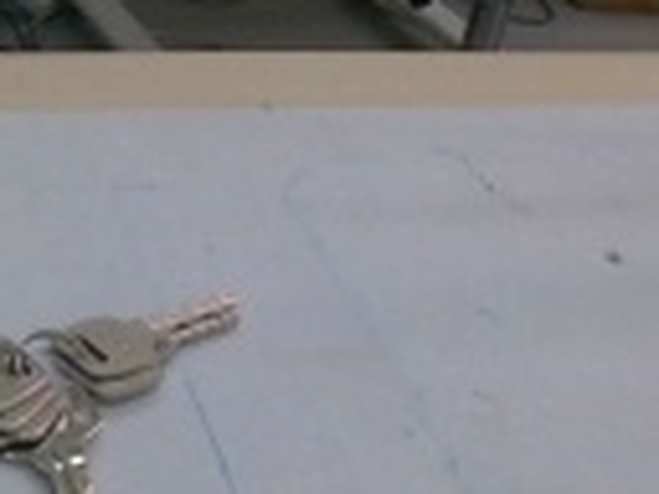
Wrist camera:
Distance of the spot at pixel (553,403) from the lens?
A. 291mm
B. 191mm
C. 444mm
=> A
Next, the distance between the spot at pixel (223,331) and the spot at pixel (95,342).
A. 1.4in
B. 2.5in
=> A
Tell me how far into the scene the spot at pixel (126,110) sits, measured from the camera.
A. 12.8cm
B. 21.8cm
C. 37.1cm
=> C
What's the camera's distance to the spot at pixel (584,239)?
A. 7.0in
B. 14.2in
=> B
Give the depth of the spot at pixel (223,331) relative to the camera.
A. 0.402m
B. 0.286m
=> B
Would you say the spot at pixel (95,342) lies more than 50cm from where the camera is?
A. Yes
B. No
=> B
